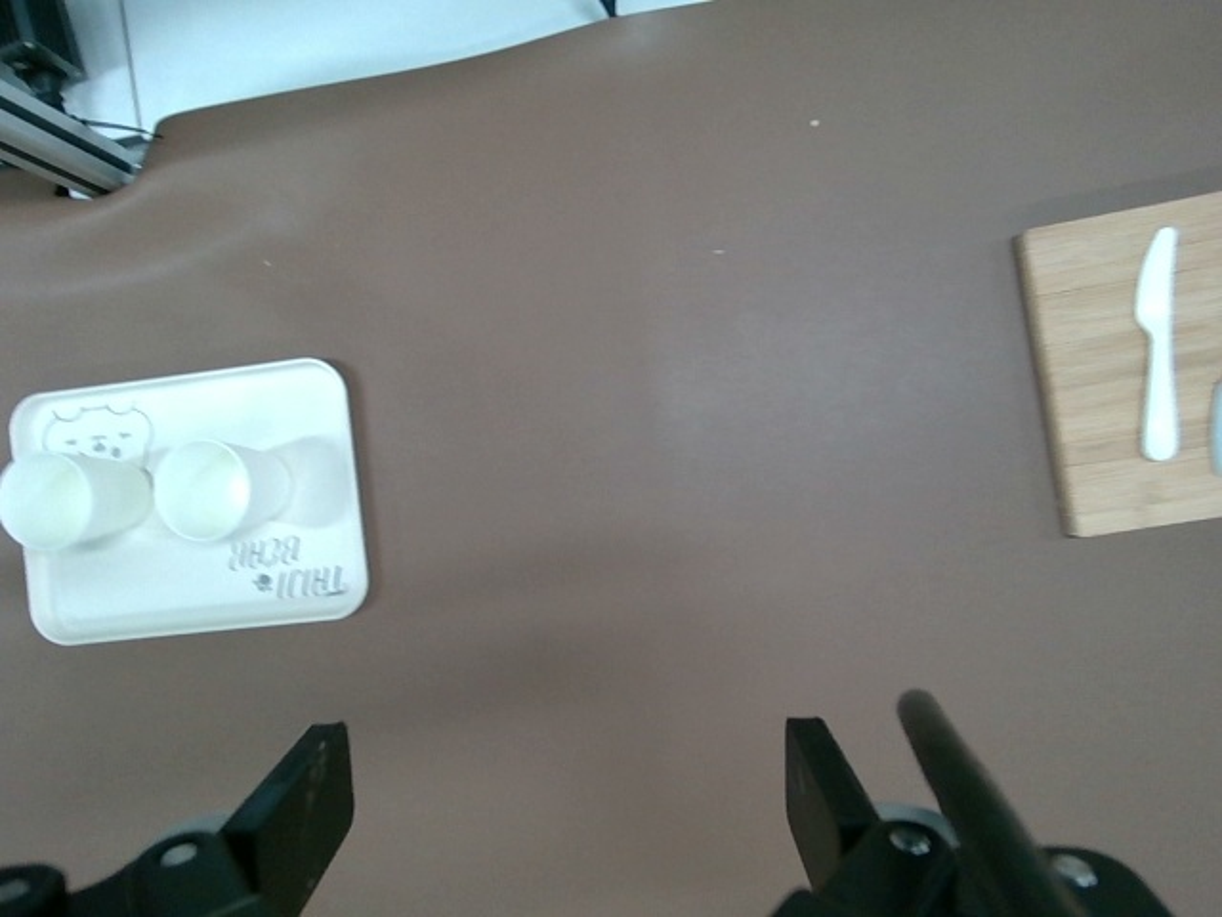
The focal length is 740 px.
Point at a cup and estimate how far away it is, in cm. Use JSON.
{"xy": [62, 501], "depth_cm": 58.3}
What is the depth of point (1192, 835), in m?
0.56
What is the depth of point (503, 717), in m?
0.61
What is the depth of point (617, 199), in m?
0.60
